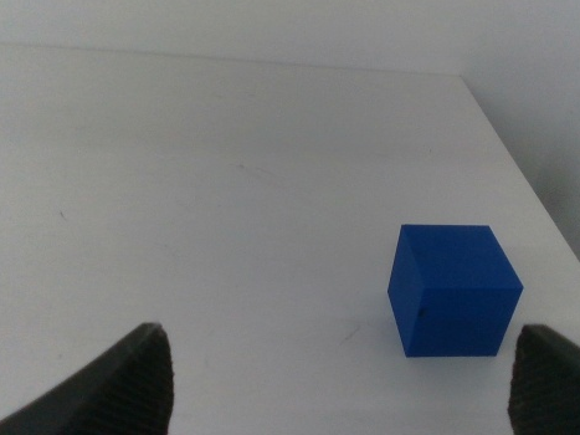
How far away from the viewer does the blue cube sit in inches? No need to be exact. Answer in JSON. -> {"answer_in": 11}
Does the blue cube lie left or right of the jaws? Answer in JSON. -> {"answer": "right"}
